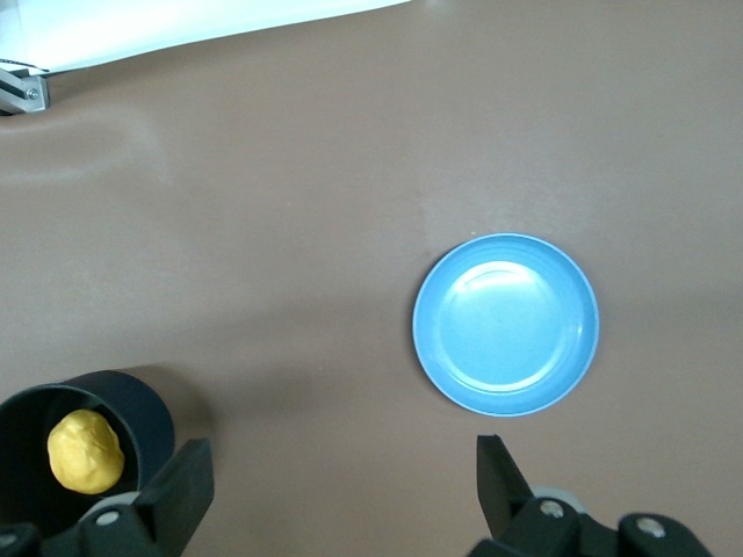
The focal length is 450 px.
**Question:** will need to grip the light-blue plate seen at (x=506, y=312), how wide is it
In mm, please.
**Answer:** approximately 198mm

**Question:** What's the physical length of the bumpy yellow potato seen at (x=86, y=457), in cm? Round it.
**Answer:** approximately 9cm

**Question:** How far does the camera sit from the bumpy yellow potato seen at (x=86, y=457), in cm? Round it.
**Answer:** approximately 47cm

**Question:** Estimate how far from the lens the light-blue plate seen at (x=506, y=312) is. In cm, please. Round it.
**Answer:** approximately 50cm

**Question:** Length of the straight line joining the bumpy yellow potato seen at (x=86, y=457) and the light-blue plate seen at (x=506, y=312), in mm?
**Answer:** approximately 474mm

